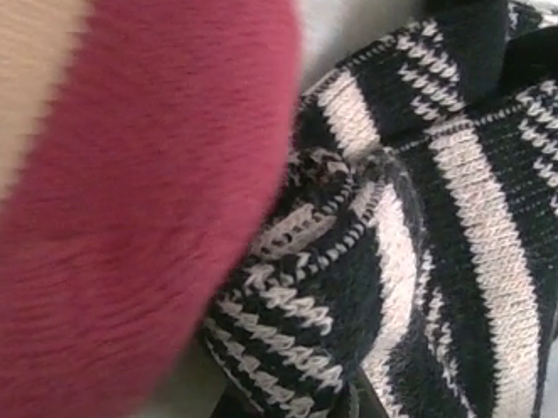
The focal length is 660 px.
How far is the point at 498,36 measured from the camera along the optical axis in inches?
4.97

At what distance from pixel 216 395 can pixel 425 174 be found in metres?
0.054

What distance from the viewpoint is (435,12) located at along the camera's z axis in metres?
0.132

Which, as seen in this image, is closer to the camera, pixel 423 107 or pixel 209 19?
pixel 209 19

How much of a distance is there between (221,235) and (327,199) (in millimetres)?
24

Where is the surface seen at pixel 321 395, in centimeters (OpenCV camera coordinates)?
(0.5, 2.3, 8.4)

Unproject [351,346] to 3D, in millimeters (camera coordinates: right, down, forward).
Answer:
(10, 18, 88)

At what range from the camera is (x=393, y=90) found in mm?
118

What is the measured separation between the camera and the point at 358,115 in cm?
11.6

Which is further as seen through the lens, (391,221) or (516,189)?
(516,189)

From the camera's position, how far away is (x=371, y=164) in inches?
4.38

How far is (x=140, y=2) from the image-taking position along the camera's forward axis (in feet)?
0.246

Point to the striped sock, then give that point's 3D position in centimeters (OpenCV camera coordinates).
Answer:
[491, 196], at (4.0, -0.3, 12.5)

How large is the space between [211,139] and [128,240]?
0.049ft

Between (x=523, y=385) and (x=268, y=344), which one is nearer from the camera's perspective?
(x=268, y=344)

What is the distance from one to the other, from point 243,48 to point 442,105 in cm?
5.6

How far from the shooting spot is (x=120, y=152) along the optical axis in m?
0.075

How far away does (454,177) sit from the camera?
12.3cm
